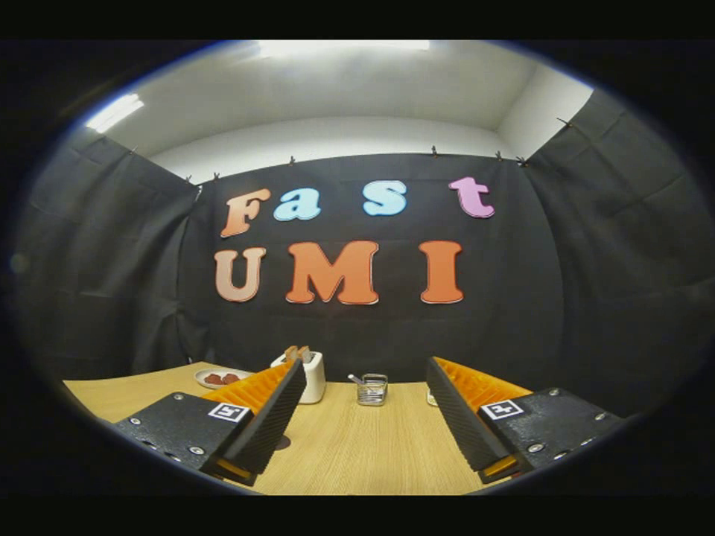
distance from the table located at (353, 447) to the cup located at (372, 388) is roughly 26.9 cm
The surface at (518, 246) appears at a camera distance of 88.4 cm.
The distance from the camera to the cup located at (372, 388) comes out to 64.3 cm.
